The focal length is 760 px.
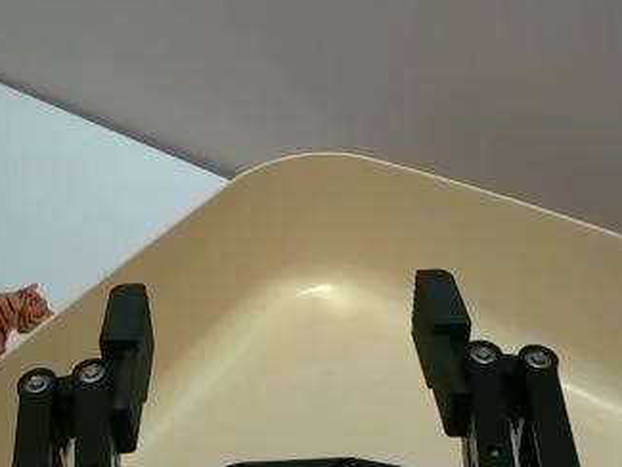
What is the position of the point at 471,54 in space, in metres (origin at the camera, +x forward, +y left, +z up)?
(0.338, -0.073, 0.081)

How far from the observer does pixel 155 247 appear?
13.48 inches

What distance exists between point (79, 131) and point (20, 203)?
0.086 m

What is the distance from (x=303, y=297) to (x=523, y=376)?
0.254 metres

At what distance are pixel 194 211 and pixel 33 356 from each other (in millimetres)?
95

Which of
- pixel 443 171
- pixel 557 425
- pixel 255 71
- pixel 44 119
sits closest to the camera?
pixel 557 425

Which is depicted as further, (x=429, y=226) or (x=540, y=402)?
(x=429, y=226)

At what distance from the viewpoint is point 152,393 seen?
14.23 inches

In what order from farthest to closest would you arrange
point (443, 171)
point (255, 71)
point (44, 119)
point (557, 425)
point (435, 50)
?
point (44, 119), point (255, 71), point (443, 171), point (435, 50), point (557, 425)

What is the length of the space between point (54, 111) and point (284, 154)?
0.238m

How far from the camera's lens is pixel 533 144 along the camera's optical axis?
13.66 inches

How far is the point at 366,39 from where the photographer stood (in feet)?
1.211

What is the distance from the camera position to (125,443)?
15.2cm

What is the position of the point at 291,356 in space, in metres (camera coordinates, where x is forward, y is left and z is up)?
(0.380, 0.010, -0.060)

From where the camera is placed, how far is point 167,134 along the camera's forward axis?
1.735 feet

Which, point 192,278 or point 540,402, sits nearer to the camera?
point 540,402

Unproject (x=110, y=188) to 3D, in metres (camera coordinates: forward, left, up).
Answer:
(0.515, 0.139, 0.031)

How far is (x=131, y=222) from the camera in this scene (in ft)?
1.603

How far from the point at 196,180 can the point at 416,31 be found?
0.718ft

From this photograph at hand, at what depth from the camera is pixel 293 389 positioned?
367 millimetres

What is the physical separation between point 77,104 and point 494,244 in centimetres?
37.8

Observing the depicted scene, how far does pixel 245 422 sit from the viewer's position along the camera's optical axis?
1.167ft

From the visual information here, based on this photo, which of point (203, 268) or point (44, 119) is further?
point (44, 119)
